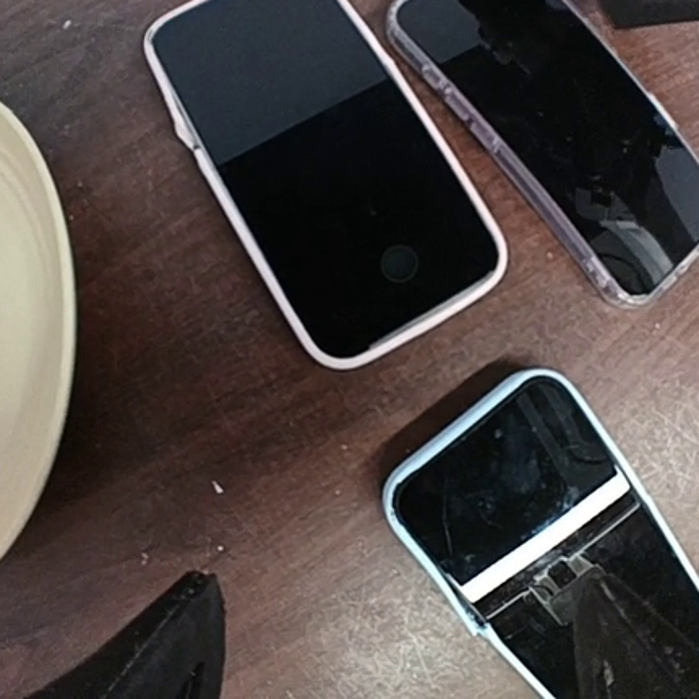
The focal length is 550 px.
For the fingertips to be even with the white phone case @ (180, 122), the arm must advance 0.12 m.
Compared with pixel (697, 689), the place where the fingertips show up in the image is higher.
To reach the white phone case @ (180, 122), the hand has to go left.
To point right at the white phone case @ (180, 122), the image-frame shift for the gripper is up.
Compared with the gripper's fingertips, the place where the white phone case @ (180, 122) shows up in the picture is higher.
